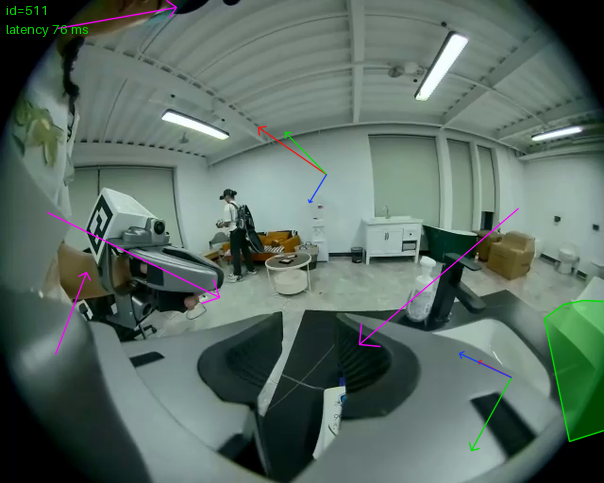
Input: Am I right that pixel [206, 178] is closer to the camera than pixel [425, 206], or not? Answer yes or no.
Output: no
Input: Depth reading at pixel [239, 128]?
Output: 2.17 metres
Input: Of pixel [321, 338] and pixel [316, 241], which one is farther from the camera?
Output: pixel [316, 241]
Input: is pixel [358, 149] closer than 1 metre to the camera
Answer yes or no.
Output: no
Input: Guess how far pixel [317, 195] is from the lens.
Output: 2.98 metres
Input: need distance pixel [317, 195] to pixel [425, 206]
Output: 2.46 metres
